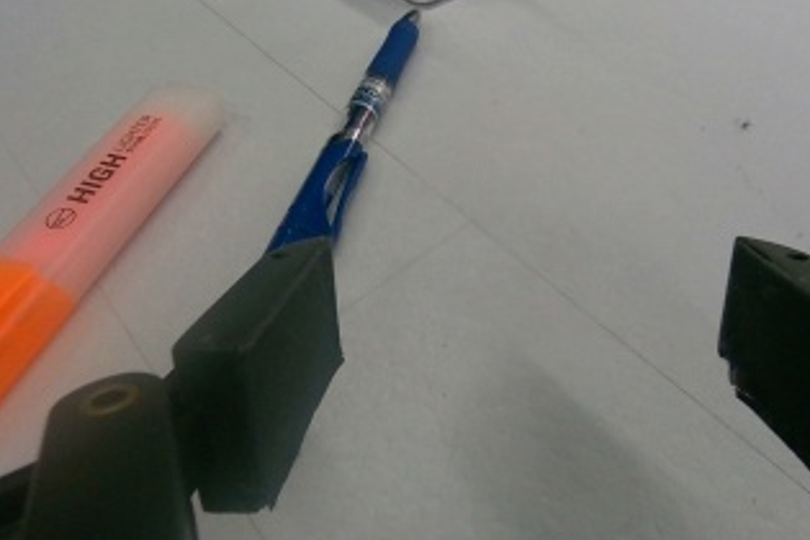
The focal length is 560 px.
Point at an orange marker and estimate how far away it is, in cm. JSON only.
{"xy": [6, 307], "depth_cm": 12.7}
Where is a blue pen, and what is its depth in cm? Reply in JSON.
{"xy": [315, 212], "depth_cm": 15.9}
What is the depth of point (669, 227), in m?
0.177
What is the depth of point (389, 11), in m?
0.249
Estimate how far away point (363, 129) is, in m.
0.186
